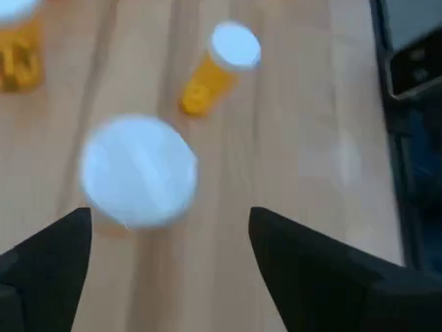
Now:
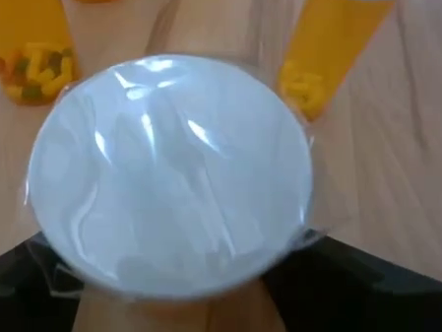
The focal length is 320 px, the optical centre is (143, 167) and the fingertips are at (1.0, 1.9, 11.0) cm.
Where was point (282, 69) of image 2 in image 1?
[187, 84]
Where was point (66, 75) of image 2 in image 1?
[35, 70]
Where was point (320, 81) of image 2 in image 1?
[208, 92]
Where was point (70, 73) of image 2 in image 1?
[38, 68]
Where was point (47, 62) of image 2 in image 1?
[18, 57]
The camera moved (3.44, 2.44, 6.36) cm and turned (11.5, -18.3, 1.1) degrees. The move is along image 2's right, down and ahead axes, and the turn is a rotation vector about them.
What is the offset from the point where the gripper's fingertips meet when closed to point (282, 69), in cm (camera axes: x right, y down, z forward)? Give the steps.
Match in image 1: (187, 84)
Lens distortion: small
Without the rotation = (187, 84) rotated by (-11.5, 18.3, -1.1) degrees = (296, 144)
Disparity in y = 144 - 69 = 75 px
Pixels from centre = 144 - 167 = -23 px
Depth = (focal length * move down - pixels from centre * move ahead) / disparity = (320 * 2.44 - (-23) * 6.36) / 75 = (780.8 - (-146.28)) / 75 = 927.08 / 75 = 12.4 cm
Right of the camera = (x - centre x) * depth / focal length = (282 - 143) * 12.4 / 320 = 5.4 cm
Down from the camera = (y - centre y) * depth / focal length = (69 - 167) * 12.4 / 320 = -3.8 cm
From the fingertips = (right, down, depth) - fingertips = (5.4, -3.8, 12.4) - (1.0, 1.9, 11.0) = (4.4, -5.7, 1.4) cm
Between the fingers? no
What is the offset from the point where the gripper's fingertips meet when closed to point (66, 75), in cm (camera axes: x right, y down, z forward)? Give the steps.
Match in image 1: (35, 70)
Lens distortion: small
Without the rotation = (35, 70) rotated by (-11.5, 18.3, -1.1) degrees = (142, 142)
Disparity in x = 142 - 66 = 76 px
Pixels from centre = 142 - 143 = -1 px
Depth = (focal length * move right - pixels from centre * move ahead) / disparity = (320 * 3.44 - (-1) * 6.36) / 76 = (1100.8 - (-6.36)) / 76 = 1107.16 / 76 = 14.6 cm
Right of the camera = (x - centre x) * depth / focal length = (66 - 143) * 14.6 / 320 = -3.5 cm
Down from the camera = (y - centre y) * depth / focal length = (75 - 167) * 14.6 / 320 = -4.2 cm
From the fingertips = (right, down, depth) - fingertips = (-3.5, -4.2, 14.6) - (1.0, 1.9, 11.0) = (-4.5, -6.1, 3.6) cm
Between the fingers? no
